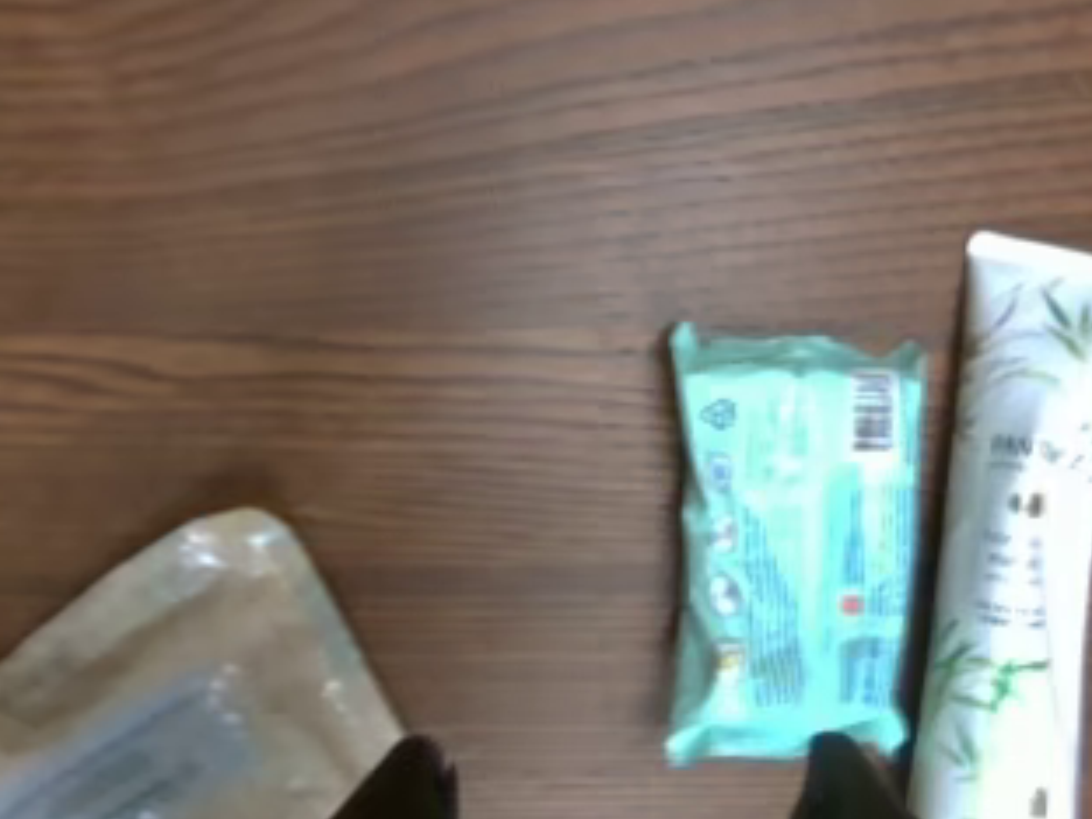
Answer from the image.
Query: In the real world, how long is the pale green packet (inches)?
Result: 5.0in
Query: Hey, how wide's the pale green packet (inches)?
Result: 2.8in
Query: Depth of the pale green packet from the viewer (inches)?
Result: 13.3in
